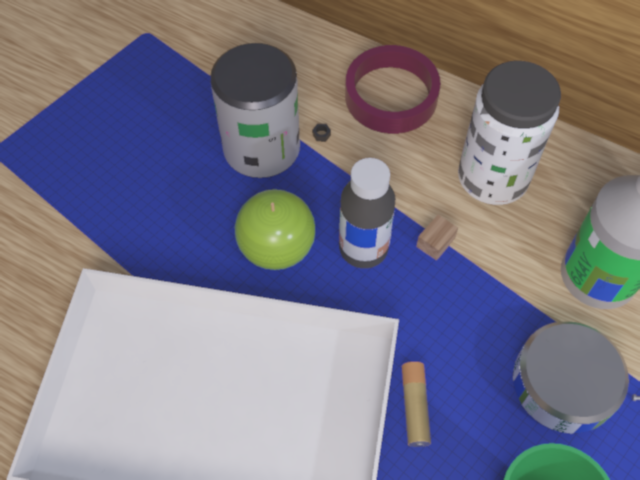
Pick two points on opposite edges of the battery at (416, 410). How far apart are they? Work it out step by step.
Real size ≈ 6.7 cm
Edge pixels: (412, 362), (419, 446)
Size in pixels = √((419 − 412)² + (446 − 362)²) = 84 px
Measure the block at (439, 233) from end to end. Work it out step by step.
Real size ≈ 3.4 cm
Edge pixels: (425, 251), (449, 222)
Size in pixels = √((449 − 425)² + (251 − 222)²) = 38 px
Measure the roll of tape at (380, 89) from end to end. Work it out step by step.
Real size ≈ 9.2 cm
Edge pixels: (345, 89), (439, 89)
Size in pixels = 439 − 345 = 94 px
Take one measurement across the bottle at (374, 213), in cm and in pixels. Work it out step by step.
Real size ≈ 4.4 cm
Edge pixels: (340, 211), (393, 215)
Size in pixels = √((393 − 340)² + (215 − 211)²) = 53 px
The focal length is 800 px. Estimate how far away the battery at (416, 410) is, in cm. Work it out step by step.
Depth = focal length × real size ÷ size in pixels = 800 × 6.7 ÷ 84 = 63.8 cm
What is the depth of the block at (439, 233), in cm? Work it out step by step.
Depth = focal length × real size ÷ size in pixels = 800 × 3.4 ÷ 38 = 71.6 cm
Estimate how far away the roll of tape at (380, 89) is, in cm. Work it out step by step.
Depth = focal length × real size ÷ size in pixels = 800 × 9.2 ÷ 94 = 78.3 cm
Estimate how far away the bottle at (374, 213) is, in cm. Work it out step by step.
Depth = focal length × real size ÷ size in pixels = 800 × 4.4 ÷ 53 = 66.4 cm
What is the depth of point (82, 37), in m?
0.85
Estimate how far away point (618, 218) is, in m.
0.60
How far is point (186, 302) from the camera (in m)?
0.69
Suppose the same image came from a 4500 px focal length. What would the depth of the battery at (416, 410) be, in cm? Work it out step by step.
Depth = focal length × real size ÷ size in pixels = 4500 × 6.7 ÷ 84 = 358.9 cm
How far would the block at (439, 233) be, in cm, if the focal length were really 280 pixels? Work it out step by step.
Depth = focal length × real size ÷ size in pixels = 280 × 3.4 ÷ 38 = 25.1 cm
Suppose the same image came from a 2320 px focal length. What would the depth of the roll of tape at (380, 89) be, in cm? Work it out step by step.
Depth = focal length × real size ÷ size in pixels = 2320 × 9.2 ÷ 94 = 227.1 cm
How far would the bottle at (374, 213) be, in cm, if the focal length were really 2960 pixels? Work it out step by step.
Depth = focal length × real size ÷ size in pixels = 2960 × 4.4 ÷ 53 = 245.7 cm
